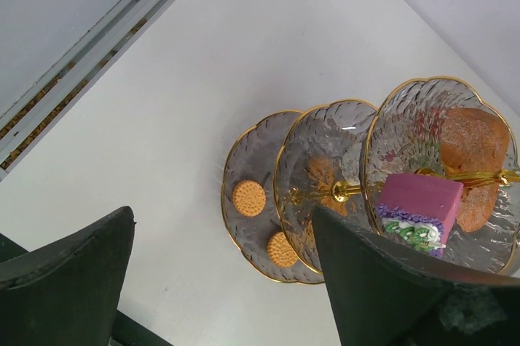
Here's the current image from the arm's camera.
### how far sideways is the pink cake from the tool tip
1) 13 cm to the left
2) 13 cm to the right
2

